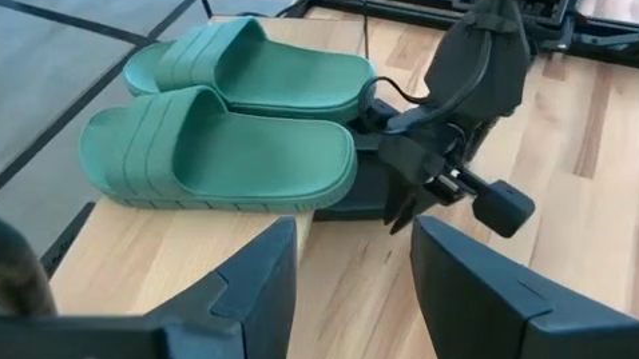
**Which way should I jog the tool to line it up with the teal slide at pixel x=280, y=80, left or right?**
From what I can see, left.

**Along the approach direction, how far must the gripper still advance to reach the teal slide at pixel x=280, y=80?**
About 33.1 cm.

